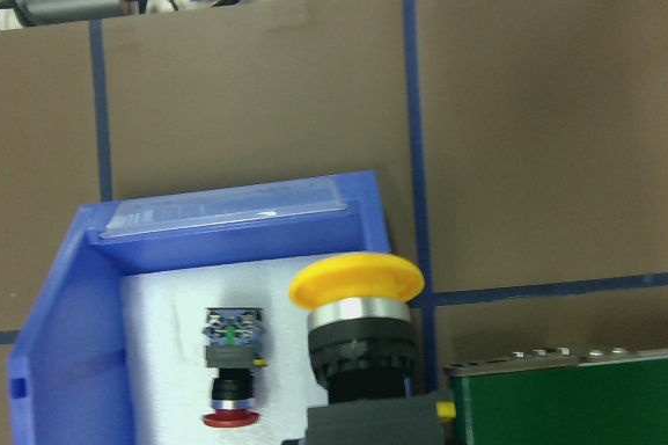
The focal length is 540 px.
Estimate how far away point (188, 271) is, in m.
0.386
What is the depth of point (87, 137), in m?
0.417
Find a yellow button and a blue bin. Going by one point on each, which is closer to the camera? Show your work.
Yellow button: pixel (353, 275), depth: about 15.4 cm
Blue bin: pixel (67, 373), depth: about 31.3 cm
Depths: 15.4 < 31.3
Closer: yellow button
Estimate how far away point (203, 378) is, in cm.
38.2
